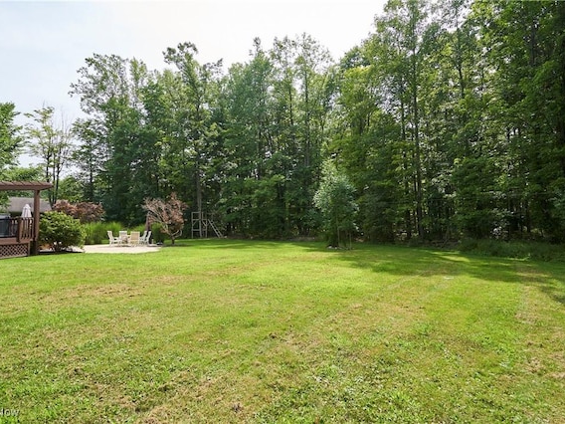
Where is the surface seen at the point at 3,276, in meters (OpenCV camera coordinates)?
(-5.93, 1.36, 6.19)

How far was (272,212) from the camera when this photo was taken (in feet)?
72.2

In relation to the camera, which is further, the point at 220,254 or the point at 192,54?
the point at 192,54

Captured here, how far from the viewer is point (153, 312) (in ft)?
13.6

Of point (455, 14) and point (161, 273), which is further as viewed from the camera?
point (455, 14)

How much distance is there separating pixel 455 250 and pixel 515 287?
28.6ft

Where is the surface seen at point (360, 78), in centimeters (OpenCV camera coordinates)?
(529, -907, 1977)

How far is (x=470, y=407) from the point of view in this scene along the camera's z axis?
7.31 ft

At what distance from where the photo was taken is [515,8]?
476 inches

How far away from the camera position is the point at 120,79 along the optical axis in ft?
99.0

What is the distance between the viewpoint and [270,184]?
851 inches

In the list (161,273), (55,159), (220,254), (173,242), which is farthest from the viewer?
(55,159)

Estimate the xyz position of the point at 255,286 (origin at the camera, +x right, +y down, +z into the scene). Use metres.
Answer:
(-0.53, 1.44, 5.65)

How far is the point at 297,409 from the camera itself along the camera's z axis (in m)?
2.23

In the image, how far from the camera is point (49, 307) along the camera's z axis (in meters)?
4.25

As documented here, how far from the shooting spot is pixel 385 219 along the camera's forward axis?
1745 cm

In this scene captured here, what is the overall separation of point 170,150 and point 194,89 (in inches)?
225

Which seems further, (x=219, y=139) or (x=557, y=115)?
(x=219, y=139)

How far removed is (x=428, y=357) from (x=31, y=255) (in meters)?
12.8

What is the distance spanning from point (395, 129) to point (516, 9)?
287 inches

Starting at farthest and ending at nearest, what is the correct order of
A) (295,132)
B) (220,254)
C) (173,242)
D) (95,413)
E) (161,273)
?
(295,132) → (173,242) → (220,254) → (161,273) → (95,413)

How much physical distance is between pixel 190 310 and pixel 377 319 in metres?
2.64

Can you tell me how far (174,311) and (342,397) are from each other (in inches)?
108
